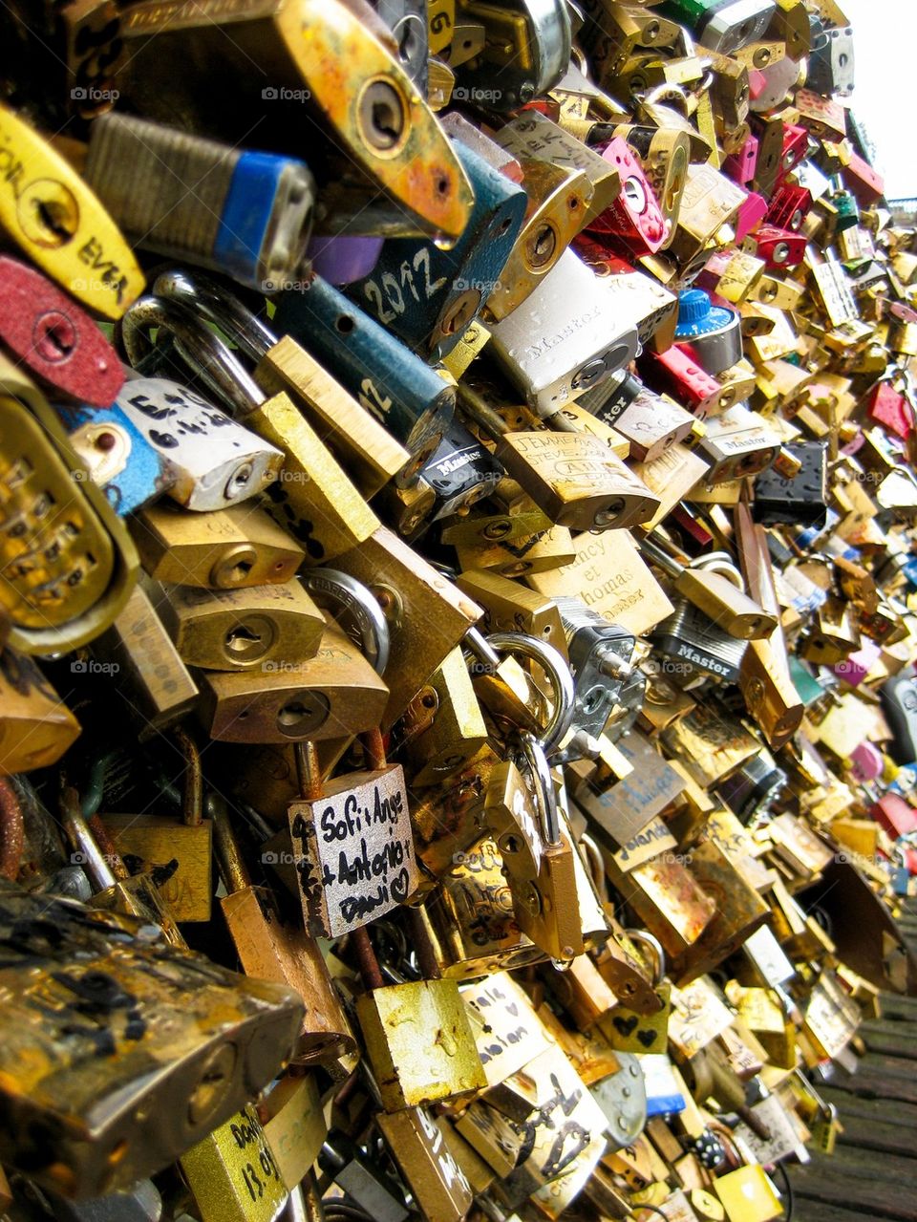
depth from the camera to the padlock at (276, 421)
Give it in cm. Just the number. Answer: 28.4
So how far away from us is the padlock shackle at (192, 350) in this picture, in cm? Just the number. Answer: 29.7
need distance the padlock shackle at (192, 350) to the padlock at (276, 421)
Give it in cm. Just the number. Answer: 3.0
